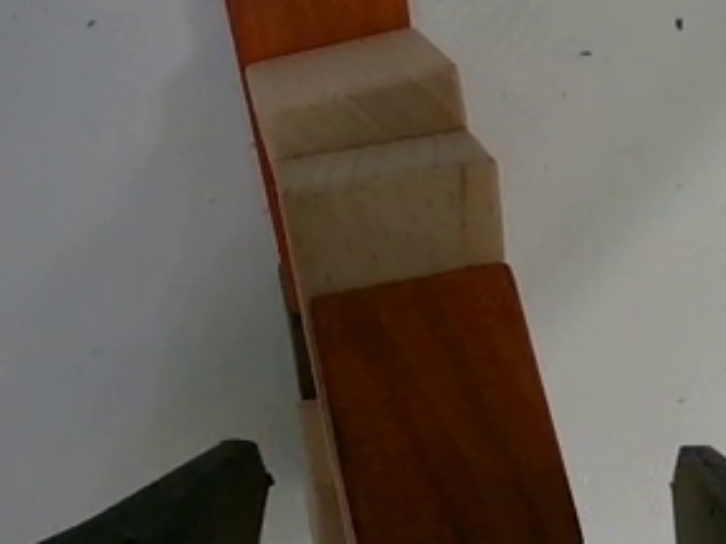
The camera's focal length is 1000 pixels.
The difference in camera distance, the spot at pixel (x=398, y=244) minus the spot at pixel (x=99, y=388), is -0.086 m.
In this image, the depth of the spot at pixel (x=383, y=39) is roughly 0.167 m.
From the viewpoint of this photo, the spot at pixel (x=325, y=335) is 0.137 m away.
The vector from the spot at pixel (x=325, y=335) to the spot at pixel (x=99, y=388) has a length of 0.102 m.
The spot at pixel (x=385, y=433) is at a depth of 0.132 m.
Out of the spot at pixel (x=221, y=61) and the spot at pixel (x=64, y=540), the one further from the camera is the spot at pixel (x=221, y=61).
